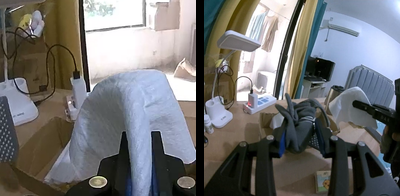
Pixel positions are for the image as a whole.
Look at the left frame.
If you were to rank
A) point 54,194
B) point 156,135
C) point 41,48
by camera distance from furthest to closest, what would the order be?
point 41,48, point 54,194, point 156,135

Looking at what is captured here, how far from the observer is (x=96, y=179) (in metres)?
0.085

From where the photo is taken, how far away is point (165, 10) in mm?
2282

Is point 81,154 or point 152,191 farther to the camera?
point 81,154

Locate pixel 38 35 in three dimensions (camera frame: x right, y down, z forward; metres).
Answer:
(-0.154, -0.153, 0.547)

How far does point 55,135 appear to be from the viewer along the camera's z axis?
39.5 centimetres

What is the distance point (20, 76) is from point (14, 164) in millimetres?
328

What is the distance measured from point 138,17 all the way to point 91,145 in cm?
244.3

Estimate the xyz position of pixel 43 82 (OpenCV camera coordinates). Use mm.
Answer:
(-150, -40, 608)

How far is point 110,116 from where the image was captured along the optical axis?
0.135 metres

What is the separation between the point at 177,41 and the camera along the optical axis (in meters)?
2.464

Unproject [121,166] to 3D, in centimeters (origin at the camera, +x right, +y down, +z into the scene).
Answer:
(0.9, 2.8, 9.0)

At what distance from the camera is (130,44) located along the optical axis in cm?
242.7

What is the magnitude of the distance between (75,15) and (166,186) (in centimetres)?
62.0

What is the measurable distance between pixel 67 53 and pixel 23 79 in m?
0.179

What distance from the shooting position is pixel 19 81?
534 millimetres

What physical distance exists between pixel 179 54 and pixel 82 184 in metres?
2.687

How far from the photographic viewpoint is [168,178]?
0.080 metres

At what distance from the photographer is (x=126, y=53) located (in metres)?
2.457

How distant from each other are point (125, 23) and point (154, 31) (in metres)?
0.344

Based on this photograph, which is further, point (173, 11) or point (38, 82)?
point (173, 11)

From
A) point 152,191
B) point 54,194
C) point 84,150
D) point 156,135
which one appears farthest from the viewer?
point 54,194

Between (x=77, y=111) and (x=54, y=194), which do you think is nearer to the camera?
(x=54, y=194)
